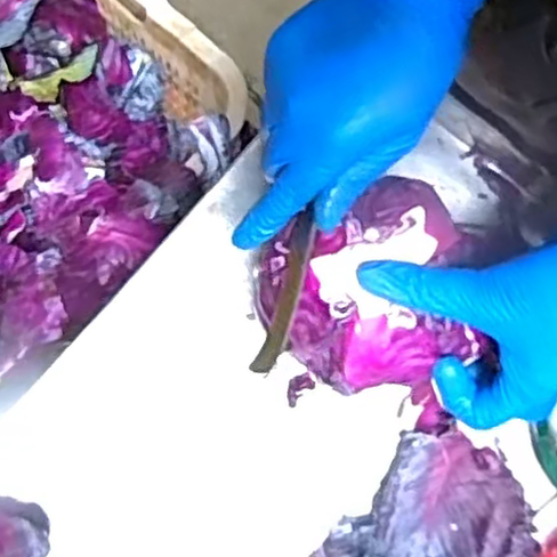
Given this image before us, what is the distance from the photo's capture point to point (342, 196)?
1.384 feet

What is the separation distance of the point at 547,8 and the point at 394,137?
87 millimetres

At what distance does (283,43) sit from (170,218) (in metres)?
0.373

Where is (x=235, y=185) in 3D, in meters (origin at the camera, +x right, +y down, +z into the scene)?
(-0.030, -0.064, 0.549)

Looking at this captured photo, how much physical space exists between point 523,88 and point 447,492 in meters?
0.263

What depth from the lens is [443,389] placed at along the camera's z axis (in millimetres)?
464

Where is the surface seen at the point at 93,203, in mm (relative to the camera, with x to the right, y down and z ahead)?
(-204, -82, 868)

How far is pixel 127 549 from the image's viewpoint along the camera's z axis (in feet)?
2.205

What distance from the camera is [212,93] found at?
0.832 meters

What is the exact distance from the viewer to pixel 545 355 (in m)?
0.415

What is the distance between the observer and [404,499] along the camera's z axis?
1.747ft

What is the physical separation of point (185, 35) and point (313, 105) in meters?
0.429

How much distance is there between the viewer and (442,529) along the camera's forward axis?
547mm

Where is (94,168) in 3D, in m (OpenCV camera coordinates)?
(-0.207, -0.124, 0.883)

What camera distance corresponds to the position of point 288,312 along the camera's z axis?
440 millimetres

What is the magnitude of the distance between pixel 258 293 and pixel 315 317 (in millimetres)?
52

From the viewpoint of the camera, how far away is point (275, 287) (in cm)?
44.7
